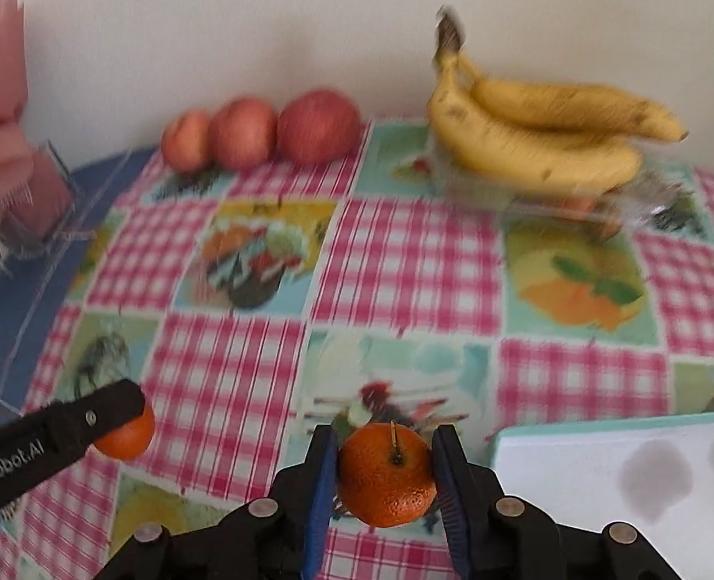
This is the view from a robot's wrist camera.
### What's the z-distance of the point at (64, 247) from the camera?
The depth is 14.8 in.

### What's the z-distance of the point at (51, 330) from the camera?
The depth is 11.9 in.

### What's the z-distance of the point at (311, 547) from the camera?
The depth is 2.5 in.

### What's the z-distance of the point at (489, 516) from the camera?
The depth is 2.6 in.

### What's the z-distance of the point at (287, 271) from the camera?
The depth is 10.8 in.

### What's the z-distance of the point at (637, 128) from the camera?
The depth is 8.3 in.

